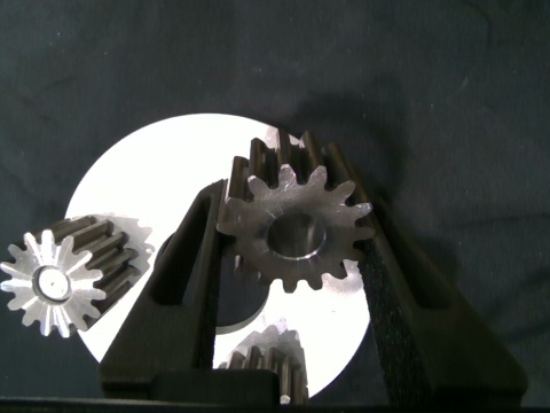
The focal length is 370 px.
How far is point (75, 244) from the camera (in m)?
0.13
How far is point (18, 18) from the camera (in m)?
0.15
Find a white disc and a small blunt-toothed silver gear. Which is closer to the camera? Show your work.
White disc: pixel (143, 182), depth ≈ 15.3 cm
Small blunt-toothed silver gear: pixel (71, 273), depth ≈ 12.9 cm
Depths: 12.9 < 15.3
Answer: small blunt-toothed silver gear
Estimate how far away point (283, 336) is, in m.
0.16
